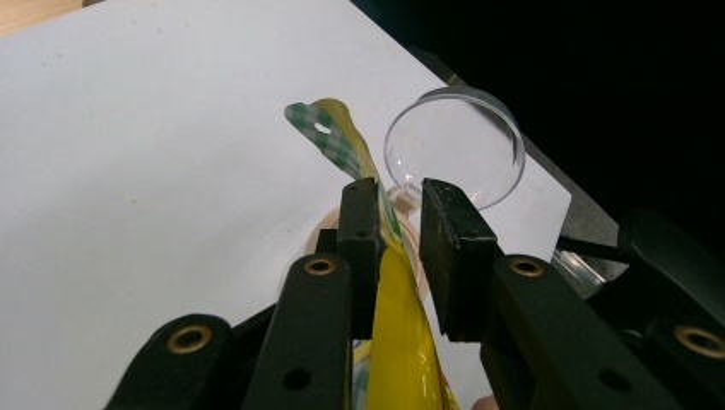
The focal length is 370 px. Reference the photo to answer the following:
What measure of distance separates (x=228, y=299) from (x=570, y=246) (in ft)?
4.466

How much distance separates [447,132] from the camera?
0.211m

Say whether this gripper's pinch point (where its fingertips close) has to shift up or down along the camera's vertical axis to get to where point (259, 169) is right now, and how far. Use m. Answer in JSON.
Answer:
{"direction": "up", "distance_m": 0.033}

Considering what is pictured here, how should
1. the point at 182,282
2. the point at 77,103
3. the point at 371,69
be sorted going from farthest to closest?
the point at 371,69 → the point at 77,103 → the point at 182,282

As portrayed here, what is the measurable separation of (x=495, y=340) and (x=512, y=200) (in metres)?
0.386

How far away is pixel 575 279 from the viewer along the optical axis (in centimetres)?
134.2

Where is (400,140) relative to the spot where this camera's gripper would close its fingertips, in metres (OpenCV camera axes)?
(0.012, -0.039, 0.104)

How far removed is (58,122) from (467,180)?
11.74 inches

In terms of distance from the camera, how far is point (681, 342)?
0.062 m

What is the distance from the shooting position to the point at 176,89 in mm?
324

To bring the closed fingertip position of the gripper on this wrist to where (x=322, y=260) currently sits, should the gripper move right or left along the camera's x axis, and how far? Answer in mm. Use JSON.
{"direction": "left", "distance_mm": 18}

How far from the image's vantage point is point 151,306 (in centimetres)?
25.0

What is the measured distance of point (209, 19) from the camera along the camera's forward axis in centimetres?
36.9

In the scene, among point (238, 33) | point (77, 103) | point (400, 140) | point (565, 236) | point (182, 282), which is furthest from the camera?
point (565, 236)

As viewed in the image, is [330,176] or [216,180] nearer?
[216,180]

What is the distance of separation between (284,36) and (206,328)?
39.8 centimetres

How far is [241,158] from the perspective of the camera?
321mm

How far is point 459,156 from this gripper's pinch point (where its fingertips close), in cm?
12.2

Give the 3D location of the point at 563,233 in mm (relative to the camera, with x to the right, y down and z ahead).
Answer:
(759, 105, 1399)

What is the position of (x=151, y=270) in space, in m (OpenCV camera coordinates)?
(-0.148, 0.046, 0.259)

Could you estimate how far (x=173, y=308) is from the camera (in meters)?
0.254

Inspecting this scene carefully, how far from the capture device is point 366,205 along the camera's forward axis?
0.311 ft

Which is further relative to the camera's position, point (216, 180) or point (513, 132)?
point (216, 180)

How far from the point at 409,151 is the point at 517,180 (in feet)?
0.205

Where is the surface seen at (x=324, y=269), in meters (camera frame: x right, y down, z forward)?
(-0.008, 0.013, 0.076)

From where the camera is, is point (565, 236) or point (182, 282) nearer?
point (182, 282)

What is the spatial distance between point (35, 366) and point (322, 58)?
0.351m
